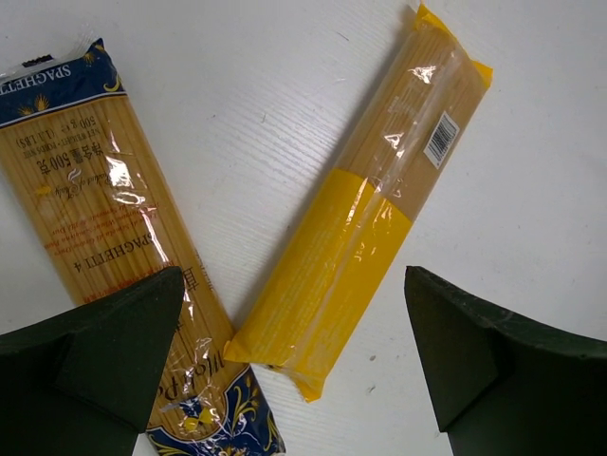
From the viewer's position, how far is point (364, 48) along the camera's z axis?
0.919 feet

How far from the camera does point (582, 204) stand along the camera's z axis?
1.235 feet

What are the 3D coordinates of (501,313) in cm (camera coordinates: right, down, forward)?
(5.0, 2.0, 9.4)

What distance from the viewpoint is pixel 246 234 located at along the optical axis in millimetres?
263

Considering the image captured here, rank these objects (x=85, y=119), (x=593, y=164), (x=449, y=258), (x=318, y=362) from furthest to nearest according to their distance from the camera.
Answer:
(x=593, y=164)
(x=449, y=258)
(x=318, y=362)
(x=85, y=119)

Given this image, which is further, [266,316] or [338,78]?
[338,78]

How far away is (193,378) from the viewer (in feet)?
0.754

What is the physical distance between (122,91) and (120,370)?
17.2 centimetres

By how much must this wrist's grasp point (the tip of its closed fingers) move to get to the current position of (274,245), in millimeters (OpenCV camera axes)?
(-17, -7, 122)

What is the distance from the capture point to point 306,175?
27.4cm

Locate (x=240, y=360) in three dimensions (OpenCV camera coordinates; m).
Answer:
(-0.043, 0.084, 0.244)

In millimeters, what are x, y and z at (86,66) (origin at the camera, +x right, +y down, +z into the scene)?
(-119, -91, 199)

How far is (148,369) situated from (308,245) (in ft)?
0.497

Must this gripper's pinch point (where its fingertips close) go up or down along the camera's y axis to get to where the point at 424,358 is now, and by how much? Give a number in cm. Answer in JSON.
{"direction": "down", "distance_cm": 2.7}

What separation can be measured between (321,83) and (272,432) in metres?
0.254

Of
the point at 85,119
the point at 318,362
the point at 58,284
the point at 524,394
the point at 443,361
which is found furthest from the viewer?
the point at 318,362

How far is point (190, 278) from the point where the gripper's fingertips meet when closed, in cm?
10.5

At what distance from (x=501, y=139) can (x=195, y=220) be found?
275 millimetres

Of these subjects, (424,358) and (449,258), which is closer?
(424,358)

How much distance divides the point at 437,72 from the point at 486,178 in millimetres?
111

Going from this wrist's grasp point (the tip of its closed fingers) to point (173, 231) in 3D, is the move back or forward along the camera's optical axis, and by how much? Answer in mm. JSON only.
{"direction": "forward", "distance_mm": 78}

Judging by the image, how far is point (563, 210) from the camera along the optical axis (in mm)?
368

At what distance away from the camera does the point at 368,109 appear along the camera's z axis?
0.274 metres

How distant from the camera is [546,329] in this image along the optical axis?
82mm

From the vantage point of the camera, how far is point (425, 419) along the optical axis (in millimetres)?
333

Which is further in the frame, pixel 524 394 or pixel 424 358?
pixel 424 358

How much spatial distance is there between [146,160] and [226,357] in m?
0.134
